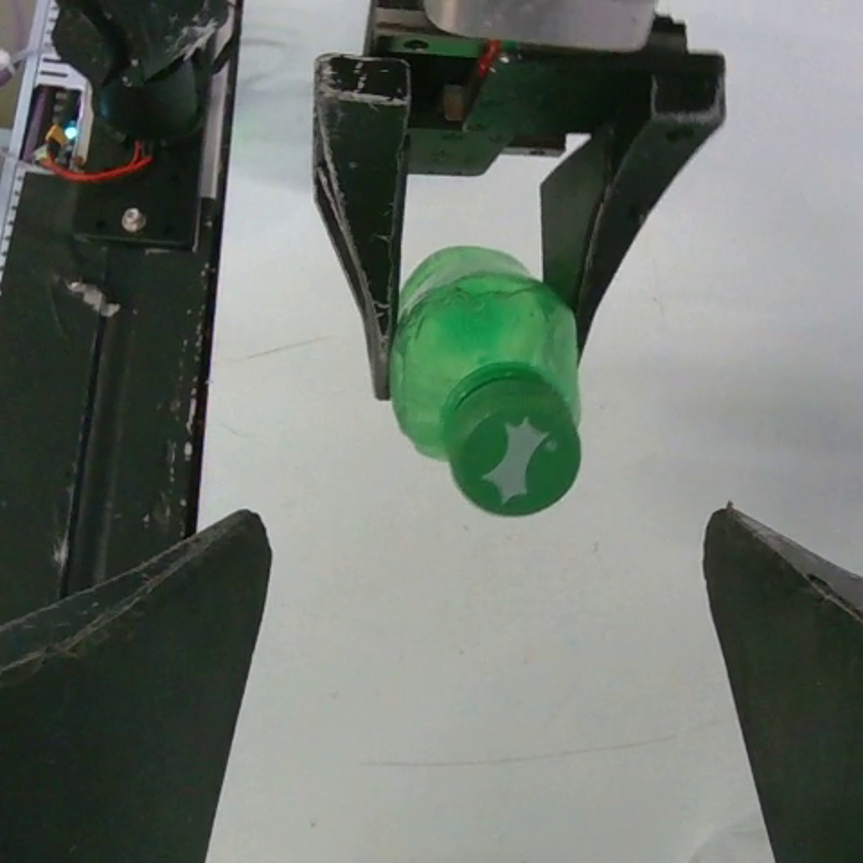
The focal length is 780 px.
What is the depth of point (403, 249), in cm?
53.5
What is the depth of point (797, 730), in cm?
10.3
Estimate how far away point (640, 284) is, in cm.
57.0
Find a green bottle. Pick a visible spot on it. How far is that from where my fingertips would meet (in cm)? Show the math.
Where the fingertips would meet: pixel (482, 526), depth: about 14.9 cm
Green bottle: pixel (482, 351), depth: about 20.6 cm
Forward = object depth - fingertip depth = 20.6 - 14.9 = 5.7 cm
Right of the fingertips: about 0.0 cm
Down from the fingertips: about -3.9 cm
Straight-line distance = sqrt(forward^2 + right^2 + down^2) = sqrt(5.7^2 + 0.0^2 + (-3.9)^2) = 6.9 cm
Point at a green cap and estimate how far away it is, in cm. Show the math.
Location: (509, 430)
Edges: (494, 379), (531, 513)
Size in the image = sqrt((531 - 494)^2 + (513 - 379)^2) = 139 px
Real size: about 3.4 cm
Depth = focal length * real size / size in the image = 780 * 3.4 / 139 = 19.1 cm
